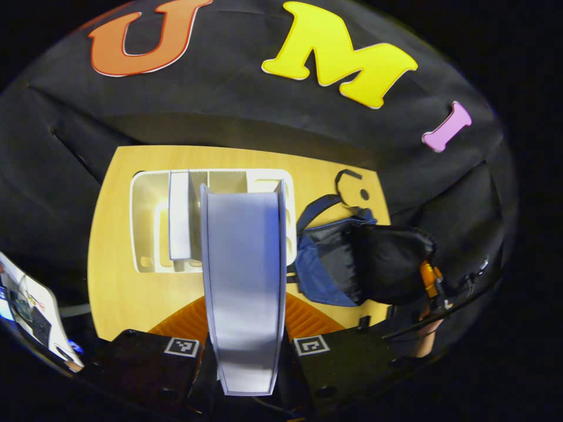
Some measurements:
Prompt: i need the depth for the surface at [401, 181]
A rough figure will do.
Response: In this image, the depth of the surface at [401, 181] is roughly 0.66m.

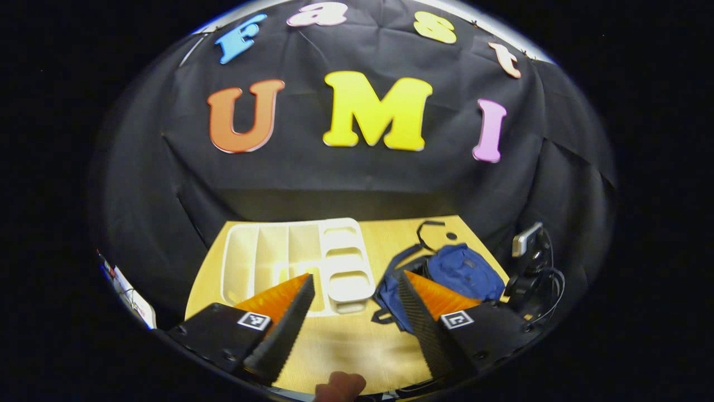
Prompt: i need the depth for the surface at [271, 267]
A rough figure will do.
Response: In this image, the depth of the surface at [271, 267] is roughly 0.48m.

